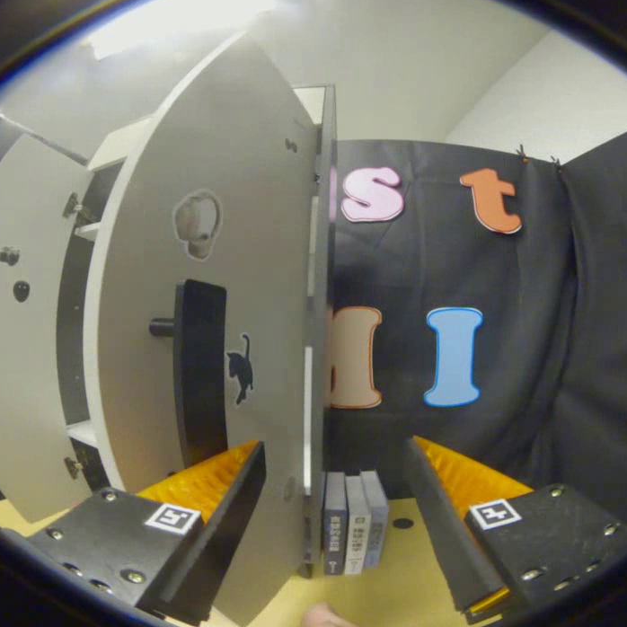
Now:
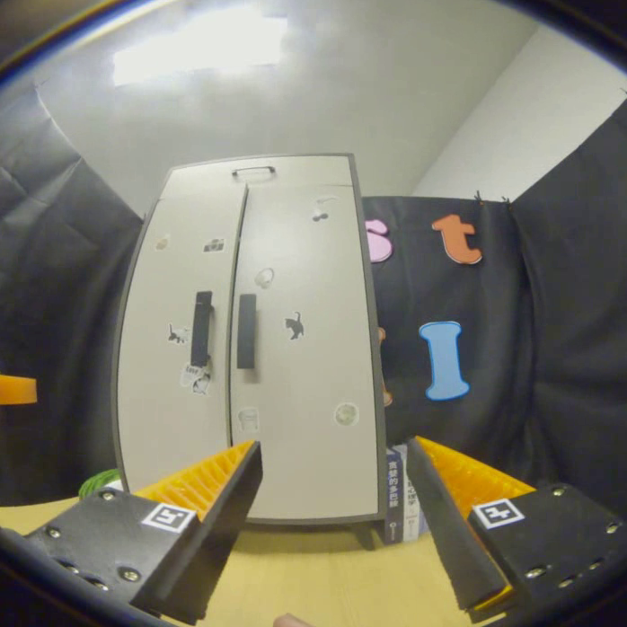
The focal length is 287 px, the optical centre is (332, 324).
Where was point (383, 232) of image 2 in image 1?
[393, 183]
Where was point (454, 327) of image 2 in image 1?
[474, 316]
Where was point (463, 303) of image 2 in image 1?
[490, 284]
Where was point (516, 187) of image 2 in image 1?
[569, 146]
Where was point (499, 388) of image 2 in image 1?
[516, 398]
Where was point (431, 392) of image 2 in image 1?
[431, 395]
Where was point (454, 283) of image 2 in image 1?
[482, 257]
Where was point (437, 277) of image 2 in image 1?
[460, 247]
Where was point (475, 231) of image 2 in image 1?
[515, 192]
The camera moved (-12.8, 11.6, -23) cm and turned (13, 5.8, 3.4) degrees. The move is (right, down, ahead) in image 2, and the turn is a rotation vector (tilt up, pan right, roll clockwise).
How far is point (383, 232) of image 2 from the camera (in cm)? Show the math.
In image 1: (393, 183)
Lens distortion: too large to triangulate
Depth ≈ 114.2 cm
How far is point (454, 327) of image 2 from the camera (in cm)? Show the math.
In image 1: (474, 316)
Lens distortion: too large to triangulate
Depth ≈ 102.5 cm
